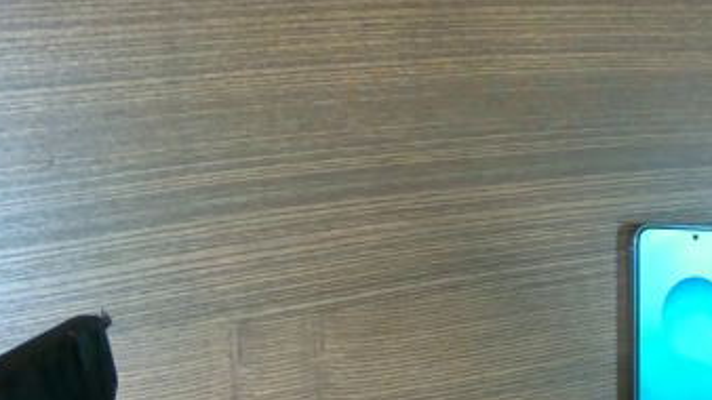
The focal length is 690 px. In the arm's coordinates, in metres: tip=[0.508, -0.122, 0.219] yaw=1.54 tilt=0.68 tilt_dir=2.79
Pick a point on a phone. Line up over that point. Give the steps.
Phone: at (689, 257)
Where the gripper would land: (321, 272)
Offset right in the image ≈ 0.189 m
Offset up in the image ≈ 0.007 m
Image right, in the arm's axes = (cos(yaw), sin(yaw)) = (cos(1.54), sin(1.54)) = (0.031, 1.000)
Image up, in the arm's axes = (-sin(yaw), cos(yaw)) = (-1.000, 0.031)
Move = offset right × image right + offset up × image up = 0.189 × (0.031, 1.000) + 0.007 × (-1.000, 0.031) = (-0.001, 0.189) m
New position = tip + move = (0.508, -0.122) + (-0.001, 0.189) = (0.507, 0.067) m
Length of the move = √((-0.001)² + 0.189²) = 0.189 m
Lined up already (within 0.02 m)? 0.189 ≥ 0.02, so no
